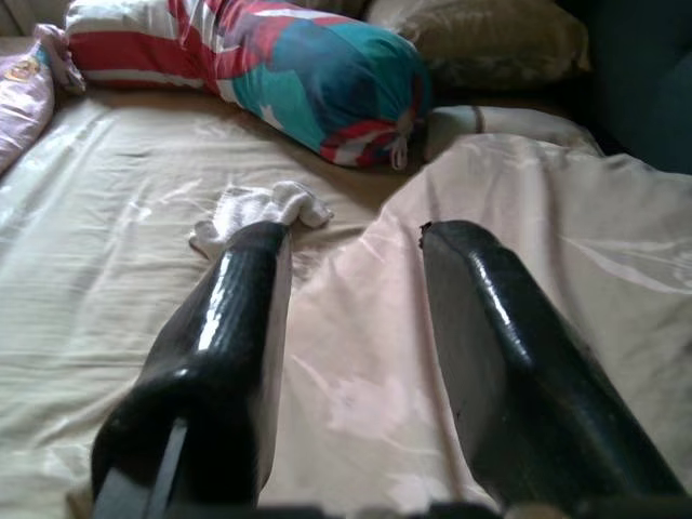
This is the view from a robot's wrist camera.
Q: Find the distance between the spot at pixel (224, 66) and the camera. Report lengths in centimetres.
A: The depth is 78 centimetres.
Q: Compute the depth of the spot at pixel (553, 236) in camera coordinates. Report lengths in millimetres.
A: 411 millimetres or so.
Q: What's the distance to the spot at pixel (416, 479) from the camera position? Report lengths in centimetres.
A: That's 26 centimetres.
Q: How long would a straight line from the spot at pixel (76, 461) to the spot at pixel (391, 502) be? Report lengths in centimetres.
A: Straight line: 31 centimetres.
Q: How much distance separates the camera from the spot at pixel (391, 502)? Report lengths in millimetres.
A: 249 millimetres, roughly.
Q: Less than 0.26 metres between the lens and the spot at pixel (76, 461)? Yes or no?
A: No.
